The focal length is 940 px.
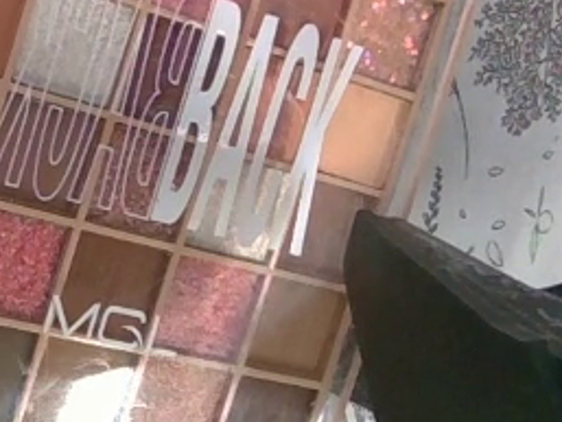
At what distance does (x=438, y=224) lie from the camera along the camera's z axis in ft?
0.813

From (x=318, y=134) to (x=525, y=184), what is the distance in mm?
110

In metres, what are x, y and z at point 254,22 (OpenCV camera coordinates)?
(-0.005, -0.033, 0.164)

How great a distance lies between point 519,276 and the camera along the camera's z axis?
0.277 m

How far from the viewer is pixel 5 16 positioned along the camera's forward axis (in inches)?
5.65

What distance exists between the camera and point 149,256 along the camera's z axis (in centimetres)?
16.4

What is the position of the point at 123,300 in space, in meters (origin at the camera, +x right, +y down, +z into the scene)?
(-0.028, 0.015, 0.163)

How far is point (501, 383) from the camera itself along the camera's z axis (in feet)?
0.344

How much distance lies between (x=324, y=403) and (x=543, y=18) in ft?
0.402

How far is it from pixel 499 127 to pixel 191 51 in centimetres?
11.7

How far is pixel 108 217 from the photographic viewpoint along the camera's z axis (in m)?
0.159

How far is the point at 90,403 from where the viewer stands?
165 mm

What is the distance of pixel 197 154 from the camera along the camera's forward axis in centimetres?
16.4

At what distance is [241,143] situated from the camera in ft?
0.551

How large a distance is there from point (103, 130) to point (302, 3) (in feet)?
0.140

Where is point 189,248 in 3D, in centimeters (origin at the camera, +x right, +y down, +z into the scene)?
(-1.7, 0.6, 16.7)
